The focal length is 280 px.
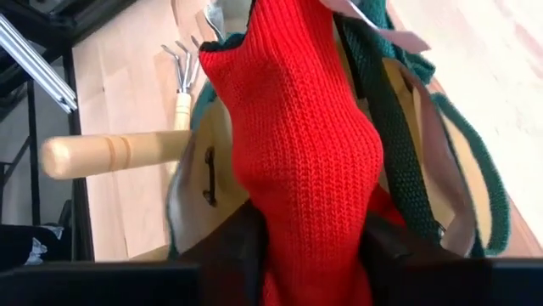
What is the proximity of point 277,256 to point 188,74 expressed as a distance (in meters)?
0.293

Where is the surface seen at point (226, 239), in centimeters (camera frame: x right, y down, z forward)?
(-1.2, 2.1, 6.6)

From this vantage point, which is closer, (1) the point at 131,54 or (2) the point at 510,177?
(2) the point at 510,177

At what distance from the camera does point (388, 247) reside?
62 mm

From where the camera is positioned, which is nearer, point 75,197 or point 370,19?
point 370,19

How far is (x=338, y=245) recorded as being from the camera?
0.072 meters

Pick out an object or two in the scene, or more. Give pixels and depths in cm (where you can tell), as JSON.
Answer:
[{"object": "gardening bag", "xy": [458, 161]}, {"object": "red glove", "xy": [297, 127], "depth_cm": 7.3}]

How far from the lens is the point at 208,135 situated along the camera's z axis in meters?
0.127

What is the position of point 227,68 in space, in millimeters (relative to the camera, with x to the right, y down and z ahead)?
(-16, -28, 89)

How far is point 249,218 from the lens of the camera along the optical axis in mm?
79

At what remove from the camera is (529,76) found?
0.203 metres

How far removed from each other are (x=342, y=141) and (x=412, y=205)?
3.7 centimetres

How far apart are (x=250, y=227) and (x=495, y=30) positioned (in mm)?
260

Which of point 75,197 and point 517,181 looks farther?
point 75,197

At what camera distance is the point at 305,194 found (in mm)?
71

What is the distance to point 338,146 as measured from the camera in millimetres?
71

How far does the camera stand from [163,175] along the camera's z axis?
308 mm
